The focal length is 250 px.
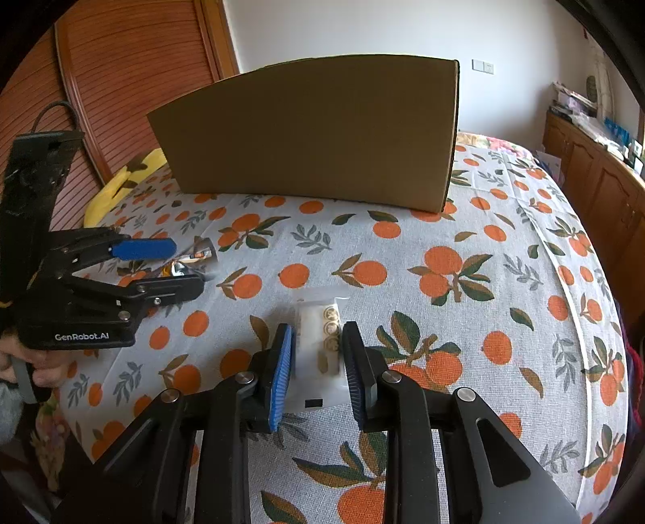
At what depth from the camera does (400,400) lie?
2.55 inches

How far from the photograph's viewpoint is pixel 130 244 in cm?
15.8

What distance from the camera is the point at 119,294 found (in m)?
0.108

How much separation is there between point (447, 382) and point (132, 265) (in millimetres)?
275

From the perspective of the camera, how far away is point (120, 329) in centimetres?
9.5

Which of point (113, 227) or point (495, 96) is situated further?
point (495, 96)

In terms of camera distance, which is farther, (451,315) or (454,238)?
(454,238)

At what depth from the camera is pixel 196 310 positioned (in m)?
0.153

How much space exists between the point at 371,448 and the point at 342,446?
0.51 inches

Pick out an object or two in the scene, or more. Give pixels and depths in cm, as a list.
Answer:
- bag (193, 260): 16.0 cm
- large brown cardboard box (318, 133): 16.5 cm

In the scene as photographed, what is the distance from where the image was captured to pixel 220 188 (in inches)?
9.86

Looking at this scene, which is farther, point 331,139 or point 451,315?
point 331,139

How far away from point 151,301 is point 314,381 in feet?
0.353

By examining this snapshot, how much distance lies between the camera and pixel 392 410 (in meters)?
0.065

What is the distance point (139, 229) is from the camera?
24.5cm

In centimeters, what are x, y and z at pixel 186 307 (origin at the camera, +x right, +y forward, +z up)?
(-9.0, 15.6, -2.9)

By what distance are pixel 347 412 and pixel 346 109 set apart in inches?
7.03

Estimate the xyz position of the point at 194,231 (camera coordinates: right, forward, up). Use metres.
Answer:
(-0.117, 0.218, 0.034)
